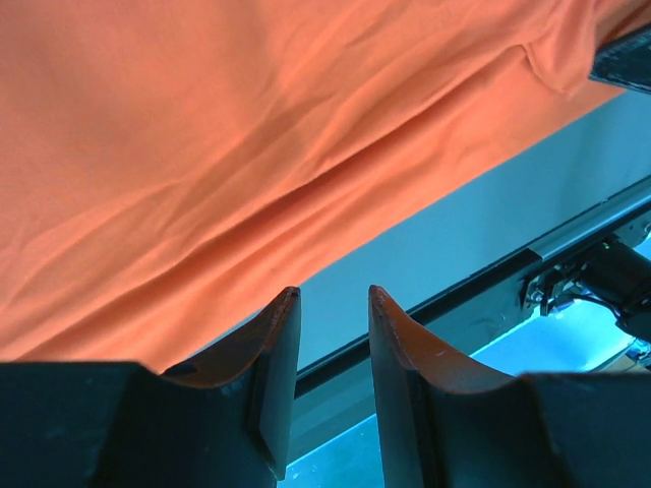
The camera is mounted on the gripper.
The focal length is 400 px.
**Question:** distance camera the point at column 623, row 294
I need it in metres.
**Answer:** approx. 0.403 metres

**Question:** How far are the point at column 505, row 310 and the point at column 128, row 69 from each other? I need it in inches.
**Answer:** approx. 16.9 inches

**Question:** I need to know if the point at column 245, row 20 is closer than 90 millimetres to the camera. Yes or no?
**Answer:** no

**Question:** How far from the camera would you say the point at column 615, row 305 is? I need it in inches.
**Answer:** approx. 16.2 inches

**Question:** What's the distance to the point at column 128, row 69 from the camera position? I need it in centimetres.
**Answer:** approx. 14.2 centimetres

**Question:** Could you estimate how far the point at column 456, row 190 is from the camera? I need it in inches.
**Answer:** approx. 11.0 inches

